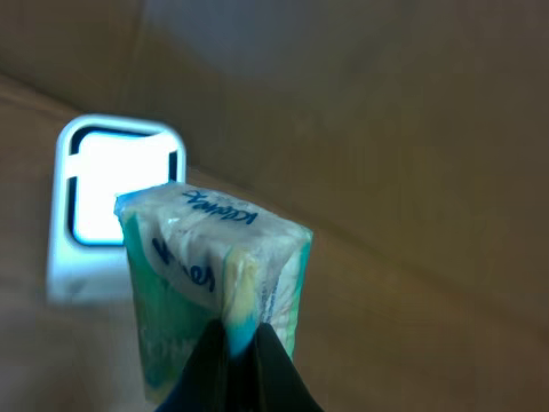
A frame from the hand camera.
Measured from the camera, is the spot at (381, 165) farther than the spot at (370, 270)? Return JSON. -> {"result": false}
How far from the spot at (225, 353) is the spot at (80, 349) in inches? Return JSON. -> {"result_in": 9.4}
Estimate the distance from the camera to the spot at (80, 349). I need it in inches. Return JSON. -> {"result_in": 10.4}
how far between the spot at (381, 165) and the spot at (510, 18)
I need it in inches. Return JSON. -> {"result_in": 5.6}
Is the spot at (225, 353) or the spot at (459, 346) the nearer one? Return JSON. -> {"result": "spot at (225, 353)"}
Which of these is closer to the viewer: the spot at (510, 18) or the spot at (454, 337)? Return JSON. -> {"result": "spot at (510, 18)"}
